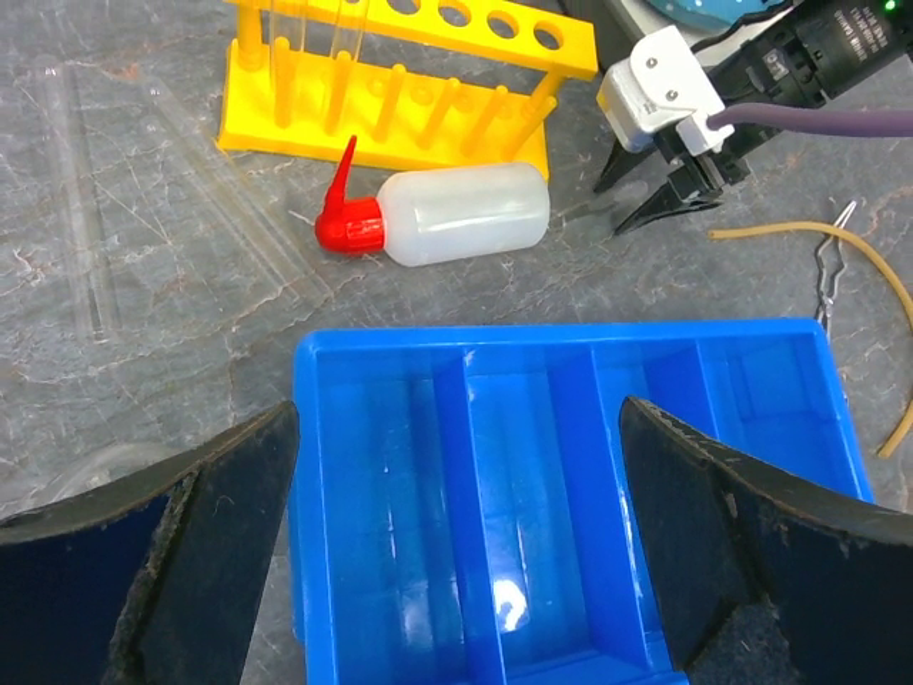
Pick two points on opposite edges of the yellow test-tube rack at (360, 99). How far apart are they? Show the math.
Physical size ≈ 22.4 cm
Opposite edges: (226, 72), (557, 90)
Size in the image = √((557 - 226)² + (90 - 72)²) = 331 px
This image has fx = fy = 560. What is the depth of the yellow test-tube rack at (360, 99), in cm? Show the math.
Depth = focal length × physical size / size in the image = 560 × 22.4 / 331 = 37.9 cm
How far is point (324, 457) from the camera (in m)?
0.328
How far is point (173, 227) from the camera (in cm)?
33.8
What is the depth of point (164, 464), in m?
0.100
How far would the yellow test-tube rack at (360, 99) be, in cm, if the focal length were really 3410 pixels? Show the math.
Depth = focal length × physical size / size in the image = 3410 × 22.4 / 331 = 230.8 cm
